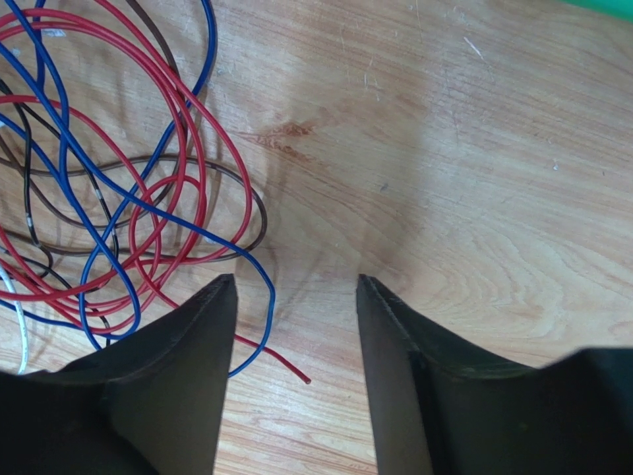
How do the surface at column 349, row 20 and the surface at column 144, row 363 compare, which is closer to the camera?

The surface at column 144, row 363, it seems.

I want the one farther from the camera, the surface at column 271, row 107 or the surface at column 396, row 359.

the surface at column 271, row 107

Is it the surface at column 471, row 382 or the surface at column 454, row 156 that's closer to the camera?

Should be the surface at column 471, row 382.

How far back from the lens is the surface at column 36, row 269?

Estimated at 6.3 in.

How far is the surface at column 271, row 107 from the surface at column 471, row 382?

Roughly 4.0 in.

